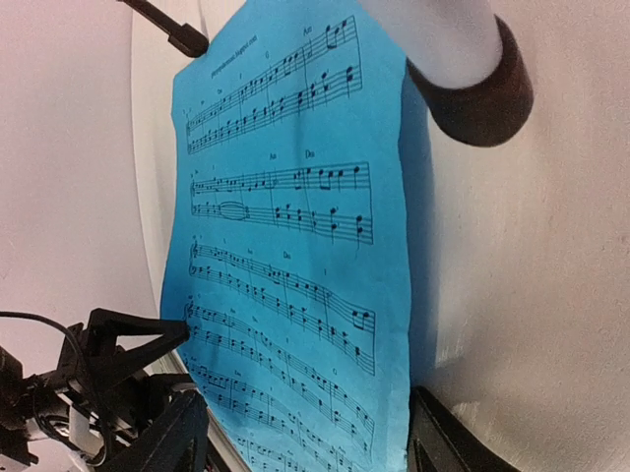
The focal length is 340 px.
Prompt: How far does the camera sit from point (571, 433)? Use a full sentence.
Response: Along the camera's viewing axis, point (571, 433) is 0.056 meters out.

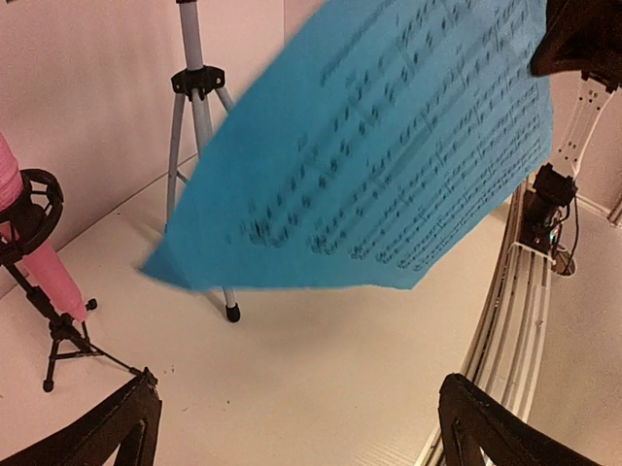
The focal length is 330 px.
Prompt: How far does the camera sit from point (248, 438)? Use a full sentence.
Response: Along the camera's viewing axis, point (248, 438) is 0.338 meters out.

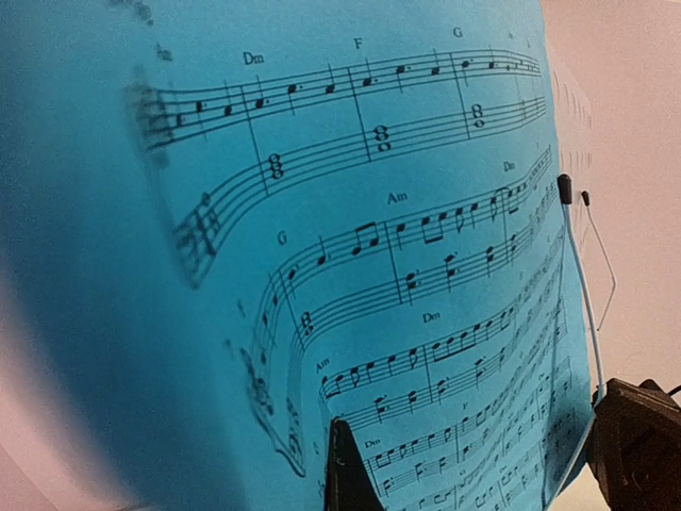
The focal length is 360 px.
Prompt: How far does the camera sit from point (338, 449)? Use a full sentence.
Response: Along the camera's viewing axis, point (338, 449) is 0.075 meters out.

